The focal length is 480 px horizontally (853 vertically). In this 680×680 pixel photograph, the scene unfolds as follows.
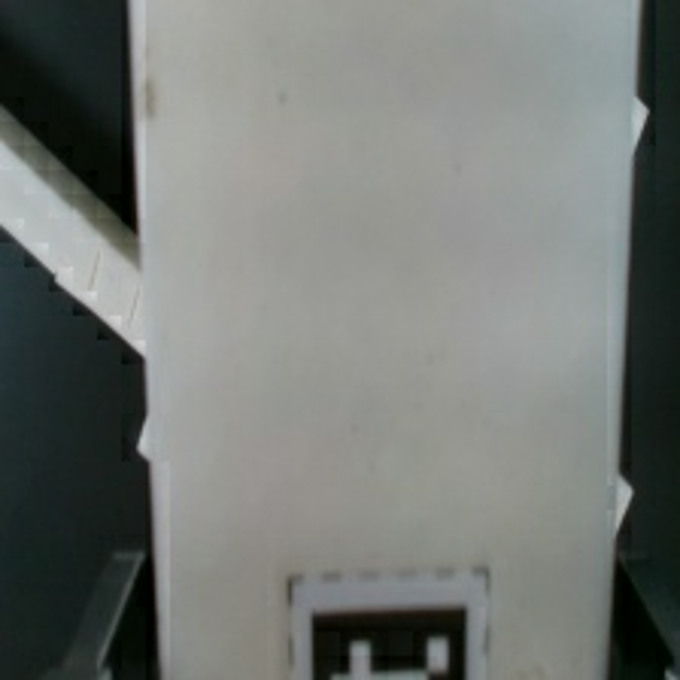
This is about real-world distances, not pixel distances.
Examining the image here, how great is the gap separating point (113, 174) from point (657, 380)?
0.976 ft

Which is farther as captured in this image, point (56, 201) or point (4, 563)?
point (4, 563)

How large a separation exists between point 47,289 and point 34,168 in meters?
0.045

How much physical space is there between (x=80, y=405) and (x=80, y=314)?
28 millimetres

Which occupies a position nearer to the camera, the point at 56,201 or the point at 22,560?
the point at 56,201

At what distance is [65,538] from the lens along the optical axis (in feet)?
0.876

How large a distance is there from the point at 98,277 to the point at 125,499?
0.080 m

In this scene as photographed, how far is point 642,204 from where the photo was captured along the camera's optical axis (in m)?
0.254

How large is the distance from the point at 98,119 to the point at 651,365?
0.990ft

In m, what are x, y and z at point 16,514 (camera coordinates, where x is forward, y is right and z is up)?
(0.264, -0.181, -0.056)

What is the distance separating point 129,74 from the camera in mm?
241

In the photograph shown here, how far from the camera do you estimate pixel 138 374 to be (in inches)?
10.15

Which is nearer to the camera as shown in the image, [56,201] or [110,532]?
[56,201]

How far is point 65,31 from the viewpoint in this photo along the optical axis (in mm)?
238

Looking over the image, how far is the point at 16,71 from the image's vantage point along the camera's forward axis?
0.239 m

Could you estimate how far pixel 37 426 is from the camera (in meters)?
0.259

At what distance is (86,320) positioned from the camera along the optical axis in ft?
0.833

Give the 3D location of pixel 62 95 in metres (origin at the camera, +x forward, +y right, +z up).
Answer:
(0.241, -0.142, 0.067)

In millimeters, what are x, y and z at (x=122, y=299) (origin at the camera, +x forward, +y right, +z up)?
(224, -103, 9)

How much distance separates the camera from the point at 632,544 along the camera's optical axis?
10.86 inches

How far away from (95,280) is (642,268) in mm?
276
